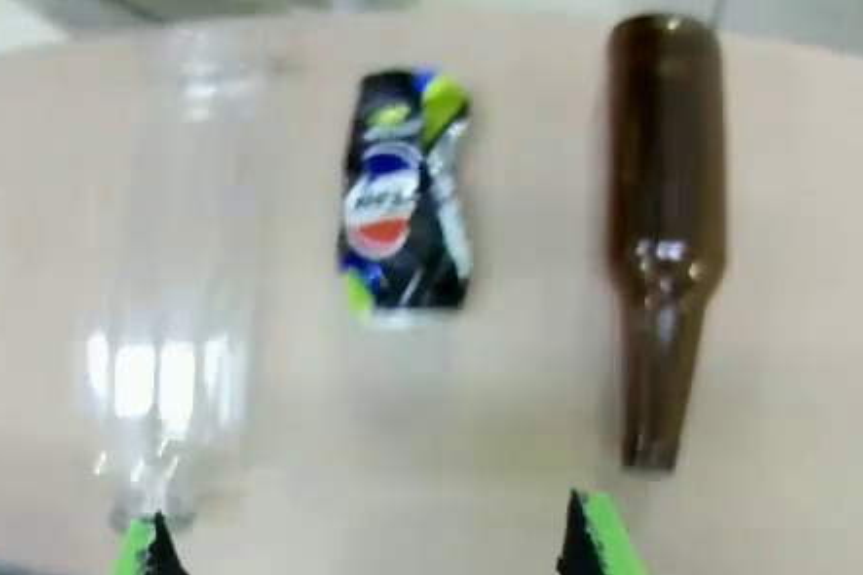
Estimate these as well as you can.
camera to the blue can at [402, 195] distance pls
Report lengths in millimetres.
283
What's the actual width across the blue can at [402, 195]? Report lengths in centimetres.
5.0
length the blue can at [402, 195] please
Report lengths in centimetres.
10.6
